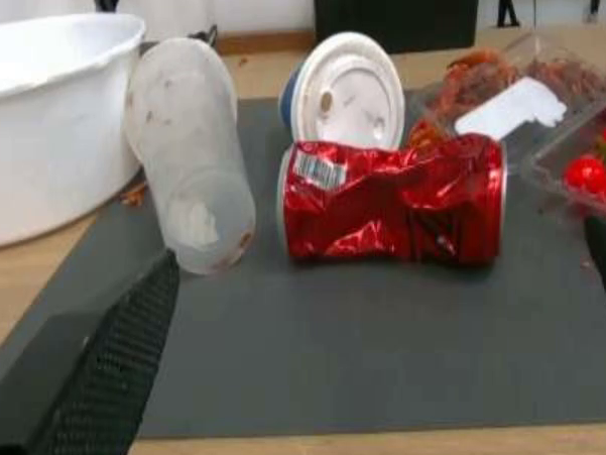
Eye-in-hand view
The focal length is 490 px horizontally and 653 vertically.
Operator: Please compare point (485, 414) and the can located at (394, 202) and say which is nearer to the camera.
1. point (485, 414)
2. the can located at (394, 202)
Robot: 1
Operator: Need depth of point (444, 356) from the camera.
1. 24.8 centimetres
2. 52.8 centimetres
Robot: 1
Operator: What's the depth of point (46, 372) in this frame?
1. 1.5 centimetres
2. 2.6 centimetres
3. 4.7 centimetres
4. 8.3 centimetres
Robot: 4
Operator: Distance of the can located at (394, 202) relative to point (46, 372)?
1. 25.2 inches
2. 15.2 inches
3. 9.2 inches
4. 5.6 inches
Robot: 3
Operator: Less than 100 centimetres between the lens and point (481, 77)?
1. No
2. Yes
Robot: 2
